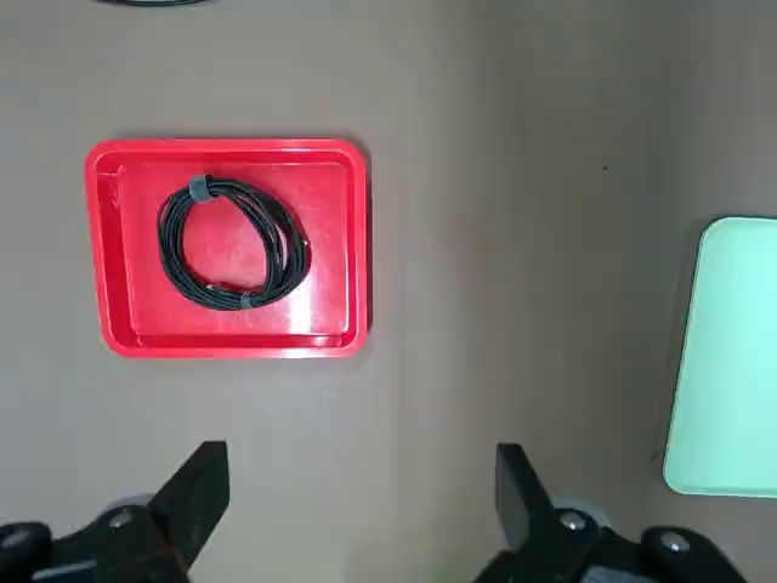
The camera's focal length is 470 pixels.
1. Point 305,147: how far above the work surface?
0.9 inches.
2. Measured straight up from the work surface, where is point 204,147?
1.0 inches.
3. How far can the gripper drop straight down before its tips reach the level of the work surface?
17.8 inches.
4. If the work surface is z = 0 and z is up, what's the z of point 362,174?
0.7 inches.
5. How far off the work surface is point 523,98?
0.0 inches.
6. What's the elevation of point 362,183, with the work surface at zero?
0.7 inches.
